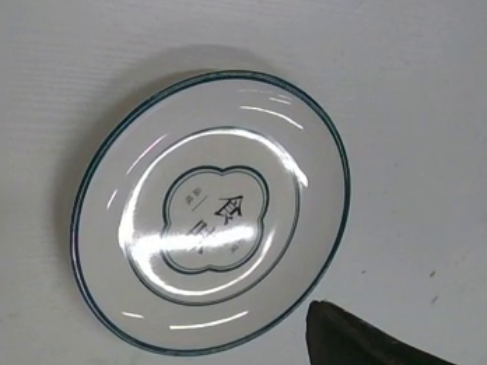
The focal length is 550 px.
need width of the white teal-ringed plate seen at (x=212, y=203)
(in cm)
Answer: ~18.0 cm
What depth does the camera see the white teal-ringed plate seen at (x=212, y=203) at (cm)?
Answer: ~33.0 cm
